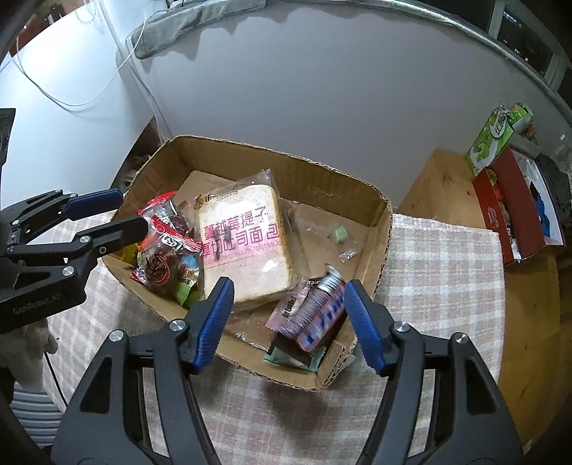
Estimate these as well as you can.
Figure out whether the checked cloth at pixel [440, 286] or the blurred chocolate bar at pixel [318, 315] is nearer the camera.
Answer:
the blurred chocolate bar
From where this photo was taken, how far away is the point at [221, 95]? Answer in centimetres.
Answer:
53.3 cm
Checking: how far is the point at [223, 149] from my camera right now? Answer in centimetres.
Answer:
22.0 cm
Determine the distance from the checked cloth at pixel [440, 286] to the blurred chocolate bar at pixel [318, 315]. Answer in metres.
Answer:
0.143 m
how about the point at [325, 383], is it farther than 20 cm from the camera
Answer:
no
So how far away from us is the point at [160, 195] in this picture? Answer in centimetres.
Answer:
22.4 cm
